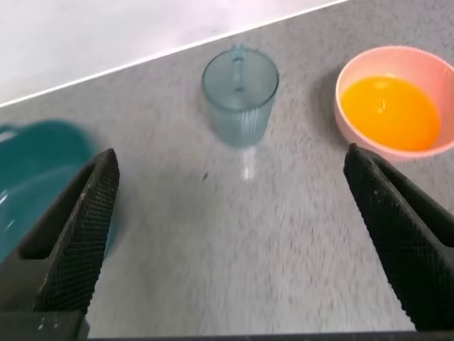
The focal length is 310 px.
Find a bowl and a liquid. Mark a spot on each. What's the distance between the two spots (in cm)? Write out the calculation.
Bowl: pixel (407, 62), depth ≈ 37.5 cm
Liquid: pixel (390, 110), depth ≈ 39.6 cm
Gap across the image ≈ 5.5 cm
Depth gap = 39.6 − 37.5 = 2.1 cm
Distance = √(gap across the image² + depth gap²) = √(5.5² + 2.1²) = 5.9 cm
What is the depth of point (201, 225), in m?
0.387
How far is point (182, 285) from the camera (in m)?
0.363
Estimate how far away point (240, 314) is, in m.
0.345
